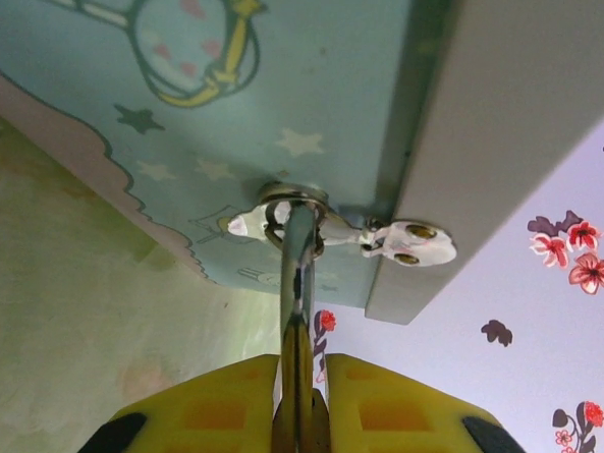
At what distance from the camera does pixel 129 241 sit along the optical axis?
0.113m

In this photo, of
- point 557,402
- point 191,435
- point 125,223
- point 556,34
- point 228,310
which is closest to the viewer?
point 556,34

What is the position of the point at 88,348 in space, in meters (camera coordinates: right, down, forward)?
(-0.057, 0.033, 0.105)

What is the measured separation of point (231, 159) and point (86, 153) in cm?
2.7

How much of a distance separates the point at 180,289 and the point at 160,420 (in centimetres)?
9.2

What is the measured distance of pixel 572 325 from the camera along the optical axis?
56.1 centimetres

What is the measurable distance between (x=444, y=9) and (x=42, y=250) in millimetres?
86

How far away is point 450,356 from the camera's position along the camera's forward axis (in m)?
0.574

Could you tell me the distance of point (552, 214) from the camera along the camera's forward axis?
1.937 ft

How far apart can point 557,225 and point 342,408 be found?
25.11 inches

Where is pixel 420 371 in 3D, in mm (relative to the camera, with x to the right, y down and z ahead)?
(170, 208, 576)

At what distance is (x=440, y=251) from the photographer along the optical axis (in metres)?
0.078

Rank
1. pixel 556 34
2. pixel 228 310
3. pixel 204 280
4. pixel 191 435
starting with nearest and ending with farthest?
pixel 556 34 < pixel 191 435 < pixel 204 280 < pixel 228 310

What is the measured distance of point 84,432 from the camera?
4.38 inches

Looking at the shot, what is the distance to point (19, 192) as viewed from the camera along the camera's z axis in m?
0.075

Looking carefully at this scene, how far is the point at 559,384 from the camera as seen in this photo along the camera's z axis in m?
0.550

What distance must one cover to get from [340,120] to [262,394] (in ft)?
0.160

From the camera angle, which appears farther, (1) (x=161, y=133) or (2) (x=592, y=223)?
(2) (x=592, y=223)

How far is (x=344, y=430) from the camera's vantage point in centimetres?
6.1

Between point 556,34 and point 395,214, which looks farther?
point 395,214

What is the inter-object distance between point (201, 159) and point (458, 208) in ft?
0.138

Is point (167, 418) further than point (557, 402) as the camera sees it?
No

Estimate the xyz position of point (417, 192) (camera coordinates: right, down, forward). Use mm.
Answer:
(18, -5, 62)
